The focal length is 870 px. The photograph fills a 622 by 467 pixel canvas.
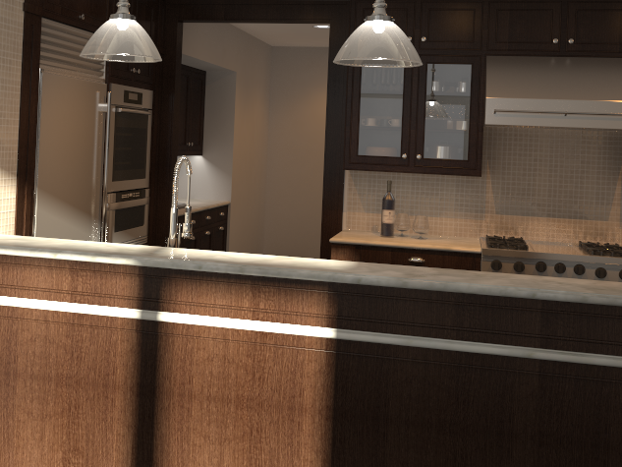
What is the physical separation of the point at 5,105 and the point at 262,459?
224cm

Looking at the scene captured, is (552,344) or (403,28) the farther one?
(403,28)

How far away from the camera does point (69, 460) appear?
314 cm

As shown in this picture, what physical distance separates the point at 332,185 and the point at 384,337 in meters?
3.40

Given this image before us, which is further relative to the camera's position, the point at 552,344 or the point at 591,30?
the point at 591,30

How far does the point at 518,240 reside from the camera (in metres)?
5.83

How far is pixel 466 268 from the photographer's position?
552 centimetres

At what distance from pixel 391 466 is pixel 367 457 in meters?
0.08

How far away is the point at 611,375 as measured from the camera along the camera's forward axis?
9.16ft

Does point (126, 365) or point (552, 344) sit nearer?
point (552, 344)

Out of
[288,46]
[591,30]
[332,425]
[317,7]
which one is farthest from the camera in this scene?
[288,46]

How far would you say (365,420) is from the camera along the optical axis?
294 centimetres

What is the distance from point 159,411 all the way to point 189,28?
4331 mm

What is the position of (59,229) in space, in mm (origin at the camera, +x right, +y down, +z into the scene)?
(-1430, -18, 4868)

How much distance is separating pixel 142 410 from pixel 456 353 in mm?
1093

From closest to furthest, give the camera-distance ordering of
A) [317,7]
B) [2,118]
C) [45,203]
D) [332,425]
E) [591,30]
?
[332,425]
[2,118]
[45,203]
[591,30]
[317,7]

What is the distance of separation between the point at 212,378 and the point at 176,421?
0.67 ft

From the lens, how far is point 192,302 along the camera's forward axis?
3006mm

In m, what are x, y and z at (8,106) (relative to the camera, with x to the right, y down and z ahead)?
(-1.51, -0.62, 4.18)

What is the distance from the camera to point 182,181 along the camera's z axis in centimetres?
847

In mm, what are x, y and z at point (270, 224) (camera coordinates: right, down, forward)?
(-462, -103, 9950)

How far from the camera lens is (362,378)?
2934mm

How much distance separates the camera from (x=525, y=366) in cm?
283
